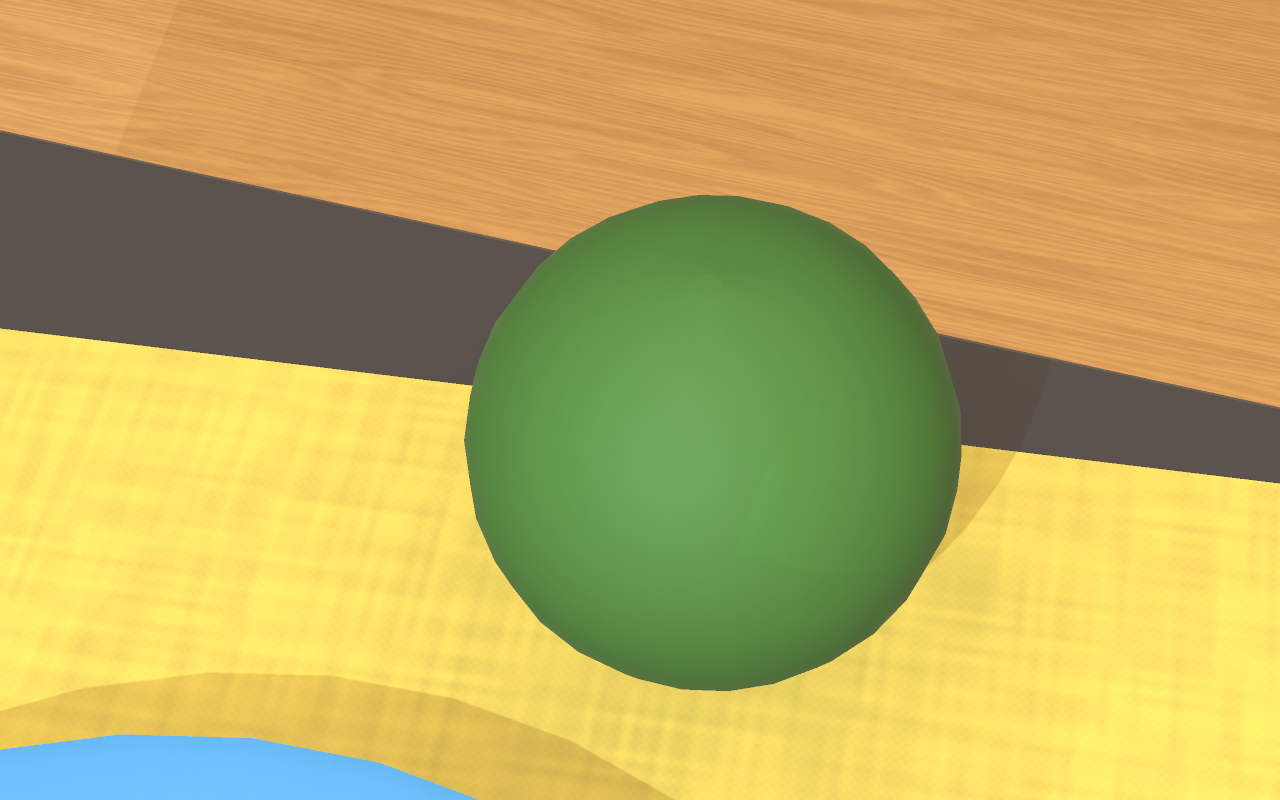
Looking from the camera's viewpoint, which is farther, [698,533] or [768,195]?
[768,195]

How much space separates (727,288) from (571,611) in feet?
0.152

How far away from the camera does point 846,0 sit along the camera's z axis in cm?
171.5

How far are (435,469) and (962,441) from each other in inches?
3.16

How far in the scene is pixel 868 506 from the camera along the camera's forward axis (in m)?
0.295

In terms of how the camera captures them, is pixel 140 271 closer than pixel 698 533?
No

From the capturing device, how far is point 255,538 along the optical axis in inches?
13.99

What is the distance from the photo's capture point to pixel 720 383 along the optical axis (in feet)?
0.948

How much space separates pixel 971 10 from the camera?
1.704 m

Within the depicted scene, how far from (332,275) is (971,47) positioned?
134.6 centimetres

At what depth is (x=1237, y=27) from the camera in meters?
1.683

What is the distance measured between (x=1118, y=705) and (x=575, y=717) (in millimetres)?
76

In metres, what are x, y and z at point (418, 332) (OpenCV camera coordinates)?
(-0.035, -0.011, 0.378)

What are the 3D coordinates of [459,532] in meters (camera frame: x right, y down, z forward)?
(-0.027, 0.020, 0.354)

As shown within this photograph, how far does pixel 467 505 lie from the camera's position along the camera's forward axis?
35.7cm

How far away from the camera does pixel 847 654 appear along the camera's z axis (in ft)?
1.113

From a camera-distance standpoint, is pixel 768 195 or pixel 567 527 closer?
pixel 567 527
